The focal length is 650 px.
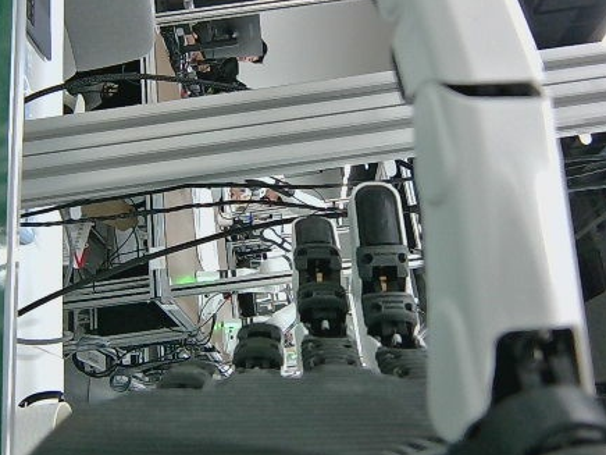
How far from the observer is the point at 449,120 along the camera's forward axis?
0.079 meters

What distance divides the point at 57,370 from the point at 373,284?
1.035m

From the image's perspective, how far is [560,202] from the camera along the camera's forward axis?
76mm

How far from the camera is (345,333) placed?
20.8 cm

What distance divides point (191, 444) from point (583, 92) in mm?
457

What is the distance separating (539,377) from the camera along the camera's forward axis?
0.237 feet

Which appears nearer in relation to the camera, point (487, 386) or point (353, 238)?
point (487, 386)

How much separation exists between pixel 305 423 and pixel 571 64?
1.503ft

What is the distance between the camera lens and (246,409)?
0.093m

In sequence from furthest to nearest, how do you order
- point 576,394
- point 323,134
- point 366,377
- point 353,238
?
point 323,134 > point 353,238 > point 366,377 > point 576,394

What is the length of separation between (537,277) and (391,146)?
0.401 m

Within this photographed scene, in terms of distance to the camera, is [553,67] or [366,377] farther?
[553,67]

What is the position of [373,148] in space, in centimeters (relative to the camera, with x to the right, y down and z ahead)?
(5.0, -5.7, 46.5)

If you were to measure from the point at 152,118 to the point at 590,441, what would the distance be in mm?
437

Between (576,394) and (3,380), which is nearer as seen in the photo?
(576,394)

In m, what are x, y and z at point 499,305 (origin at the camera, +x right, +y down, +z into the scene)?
(0.021, 0.008, 0.073)

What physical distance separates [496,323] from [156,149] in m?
0.413

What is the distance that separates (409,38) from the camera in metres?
0.087

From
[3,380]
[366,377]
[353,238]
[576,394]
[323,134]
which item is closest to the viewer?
[576,394]

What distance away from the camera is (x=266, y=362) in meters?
0.204

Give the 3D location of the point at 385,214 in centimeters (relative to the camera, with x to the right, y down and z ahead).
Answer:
(2.9, -0.5, 23.1)

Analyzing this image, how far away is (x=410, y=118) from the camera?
470 mm

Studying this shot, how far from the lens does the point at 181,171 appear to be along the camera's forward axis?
459 millimetres
